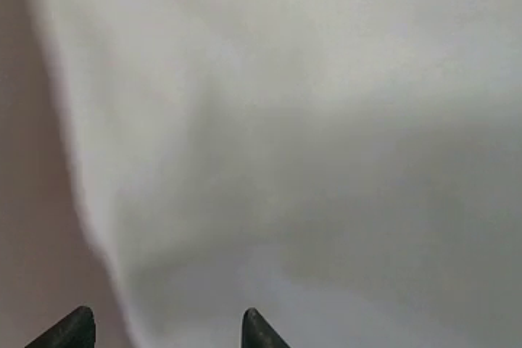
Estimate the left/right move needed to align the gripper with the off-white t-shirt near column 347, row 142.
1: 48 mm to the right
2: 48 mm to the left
1
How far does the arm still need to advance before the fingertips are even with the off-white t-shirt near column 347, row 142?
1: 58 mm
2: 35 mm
2
